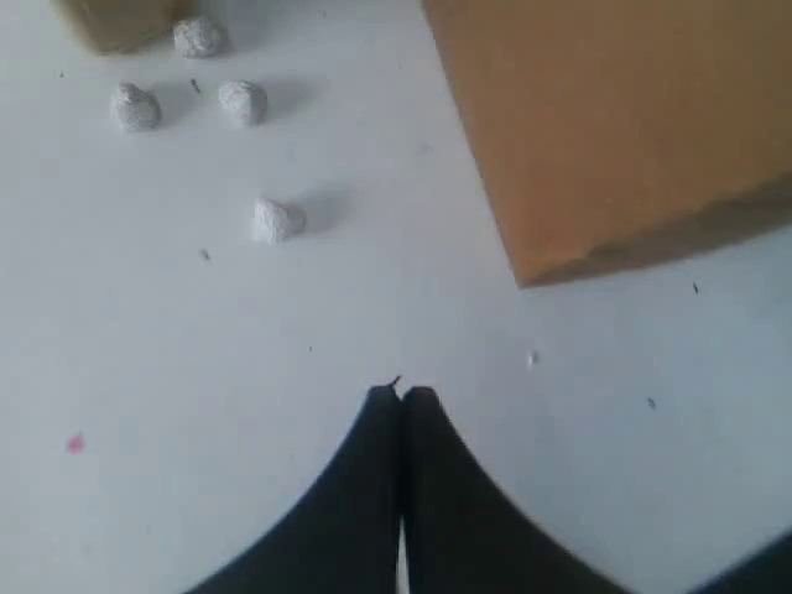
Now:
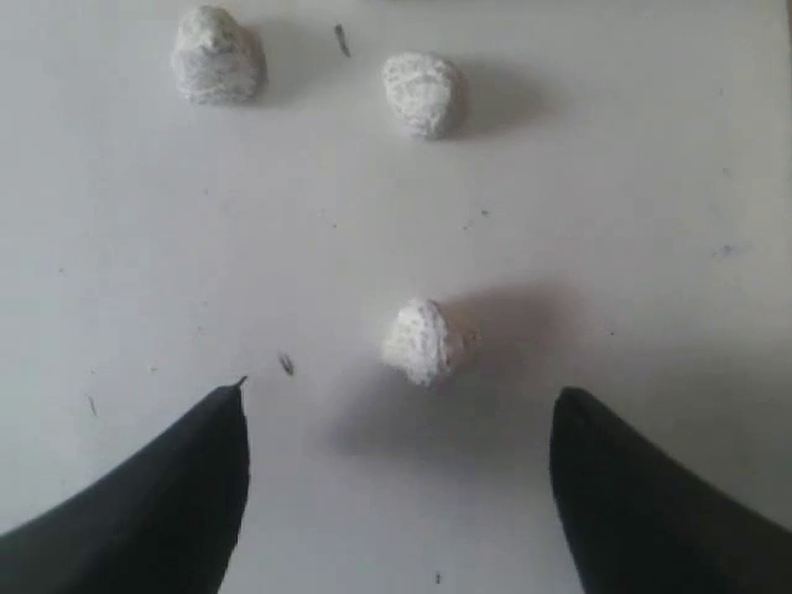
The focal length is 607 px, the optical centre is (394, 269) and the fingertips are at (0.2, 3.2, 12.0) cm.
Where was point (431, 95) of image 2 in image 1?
[241, 99]
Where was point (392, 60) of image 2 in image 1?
[221, 88]
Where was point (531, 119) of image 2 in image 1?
[302, 103]
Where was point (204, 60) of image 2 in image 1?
[127, 107]
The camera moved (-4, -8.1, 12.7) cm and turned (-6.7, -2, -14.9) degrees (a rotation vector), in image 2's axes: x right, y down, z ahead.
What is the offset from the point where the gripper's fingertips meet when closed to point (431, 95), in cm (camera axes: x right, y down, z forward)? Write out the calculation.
In image 1: (241, 99)
Lens distortion: small
Without the rotation = (241, 99) rotated by (6.7, 2, 14.9) degrees = (317, -11)
Shift in x = 317 - 431 = -114 px
Pixels from centre = 317 - 394 = -77 px
Depth = (focal length * move right - pixels from centre * move ahead) / shift = (607 * (-4) - (-77) * 12.7) / (-114) = (-2428 - (-977.9)) / (-114) = -1450.1 / (-114) = 12.7 cm
Right of the camera = (x - centre x) * depth / focal length = (431 - 394) * 12.7 / 607 = 0.8 cm
Down from the camera = (y - centre y) * depth / focal length = (95 - 269) * 12.7 / 607 = -3.6 cm
Offset = (right, down, depth) - fingertips = (0.8, -3.6, 12.7) - (0.2, 3.2, 12.0) = (0.6, -6.8, 0.7) cm
Is that point where the fingertips would close? no
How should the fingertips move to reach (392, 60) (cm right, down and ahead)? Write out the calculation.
In image 1: (221, 88)
Lens distortion: small
Without the rotation = (221, 88) rotated by (6.7, 2, 14.9) degrees = (299, -28)
Shift in x = 299 - 392 = -93 px
Pixels from centre = 299 - 394 = -95 px
Depth = (focal length * move right - pixels from centre * move ahead) / shift = (607 * (-4) - (-95) * 12.7) / (-93) = (-2428 - (-1206.5)) / (-93) = -1221.5 / (-93) = 13.1 cm
Right of the camera = (x - centre x) * depth / focal length = (392 - 394) * 13.1 / 607 = 0.0 cm
Down from the camera = (y - centre y) * depth / focal length = (60 - 269) * 13.1 / 607 = -4.5 cm
Offset = (right, down, depth) - fingertips = (0.0, -4.5, 13.1) - (0.2, 3.2, 12.0) = (-0.2, -7.7, 1.1) cm
Is that point where the fingertips would close? no
